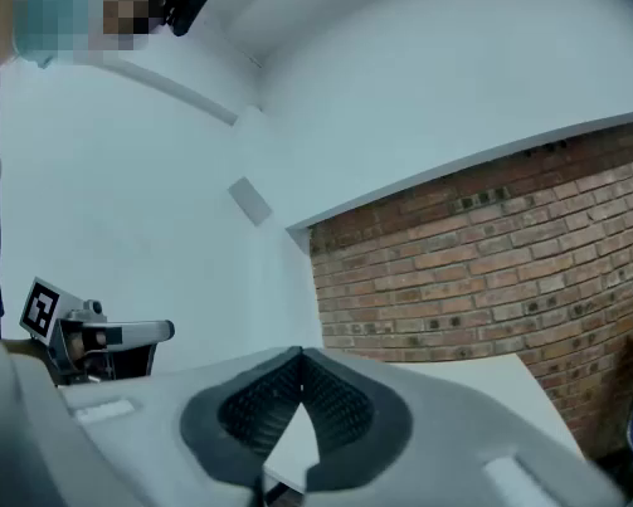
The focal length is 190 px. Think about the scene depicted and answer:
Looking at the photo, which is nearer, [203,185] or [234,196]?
[203,185]

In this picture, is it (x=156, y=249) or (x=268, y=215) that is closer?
(x=156, y=249)

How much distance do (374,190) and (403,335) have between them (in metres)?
0.581

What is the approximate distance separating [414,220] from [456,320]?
415mm

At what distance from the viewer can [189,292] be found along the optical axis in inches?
23.79

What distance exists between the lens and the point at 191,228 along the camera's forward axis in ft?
2.214

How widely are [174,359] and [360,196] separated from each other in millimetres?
899

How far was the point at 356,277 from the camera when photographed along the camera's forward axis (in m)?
0.854

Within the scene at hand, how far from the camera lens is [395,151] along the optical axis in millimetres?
648

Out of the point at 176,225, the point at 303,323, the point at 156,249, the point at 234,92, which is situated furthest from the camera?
the point at 234,92

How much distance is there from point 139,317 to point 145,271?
15.9 cm

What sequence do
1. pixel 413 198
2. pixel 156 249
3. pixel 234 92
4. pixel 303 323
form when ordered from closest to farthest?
pixel 156 249
pixel 413 198
pixel 303 323
pixel 234 92

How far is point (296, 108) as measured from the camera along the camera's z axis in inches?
37.23

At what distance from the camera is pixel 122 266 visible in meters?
0.441

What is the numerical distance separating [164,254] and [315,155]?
773 mm

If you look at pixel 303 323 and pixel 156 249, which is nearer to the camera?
pixel 156 249

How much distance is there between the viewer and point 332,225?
94.9 cm

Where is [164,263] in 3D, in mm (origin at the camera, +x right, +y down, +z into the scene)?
(-542, 35, 559)

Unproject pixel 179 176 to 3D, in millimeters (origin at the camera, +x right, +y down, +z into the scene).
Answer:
(-591, -341, 676)

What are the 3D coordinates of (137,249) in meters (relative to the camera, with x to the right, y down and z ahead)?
(-0.611, -0.015, 0.495)

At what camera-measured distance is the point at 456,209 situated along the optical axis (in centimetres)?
64.9

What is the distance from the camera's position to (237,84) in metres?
1.015

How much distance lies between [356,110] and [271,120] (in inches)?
23.80
